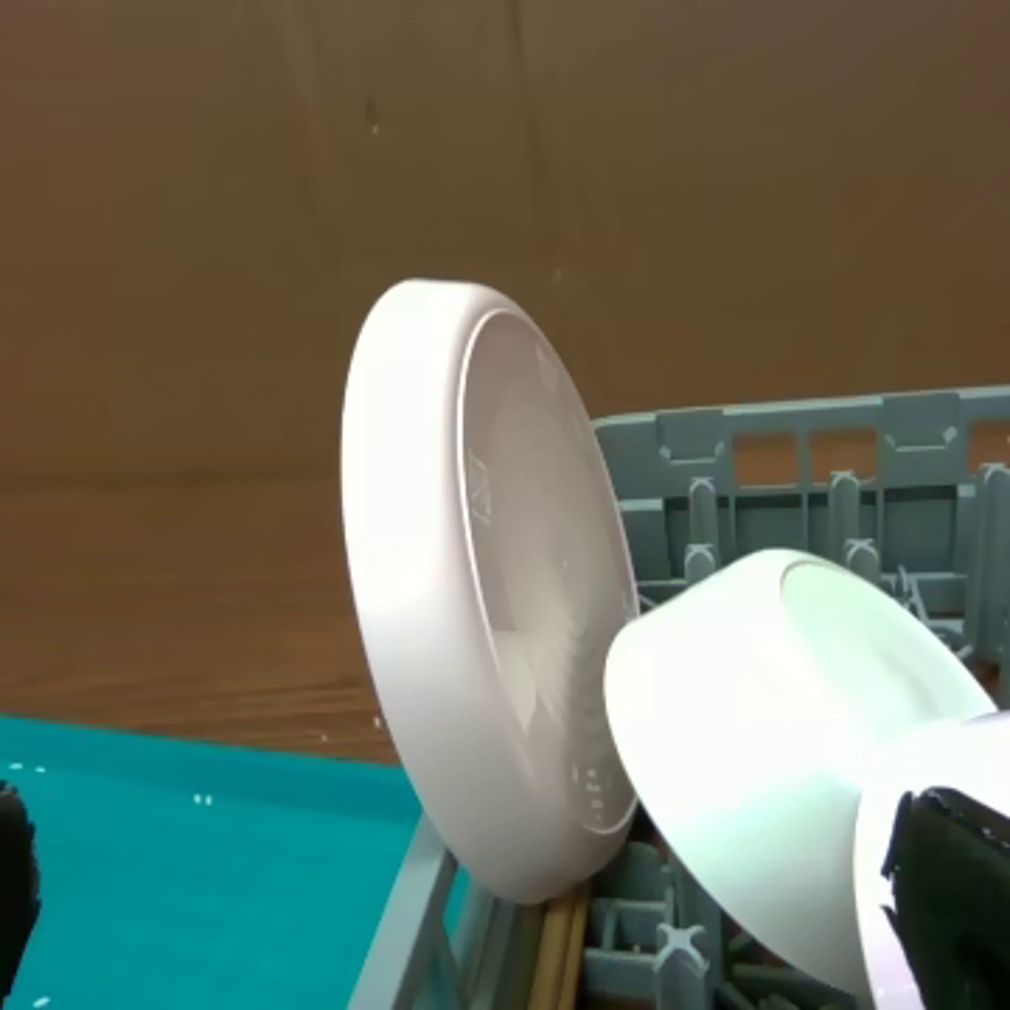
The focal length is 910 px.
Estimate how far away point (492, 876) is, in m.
0.215
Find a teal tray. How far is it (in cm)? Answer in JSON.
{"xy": [220, 851], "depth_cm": 35.3}
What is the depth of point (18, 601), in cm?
59.8
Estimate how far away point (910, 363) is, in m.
0.559
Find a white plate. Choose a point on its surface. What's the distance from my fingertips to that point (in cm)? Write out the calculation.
Where the fingertips would meet: at (461, 834), depth ≈ 9.5 cm
White plate: at (486, 545), depth ≈ 21.1 cm
Forward = object depth - fingertip depth = 21.1 - 9.5 = 11.6 cm
Right of the fingertips ≈ 0.6 cm
Down from the fingertips ≈ -2.4 cm
Total distance = √(forward² + right² + down²) = √(11.6² + 0.6² + (-2.4)²) = 11.9 cm
